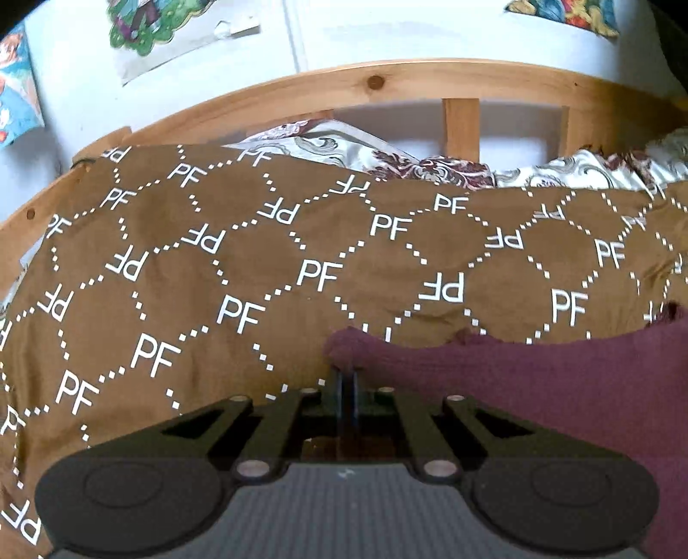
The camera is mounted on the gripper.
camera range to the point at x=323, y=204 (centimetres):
29
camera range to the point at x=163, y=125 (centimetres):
35
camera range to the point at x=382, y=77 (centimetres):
32
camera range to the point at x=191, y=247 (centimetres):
23
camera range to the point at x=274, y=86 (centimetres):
33
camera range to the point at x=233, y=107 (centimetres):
34
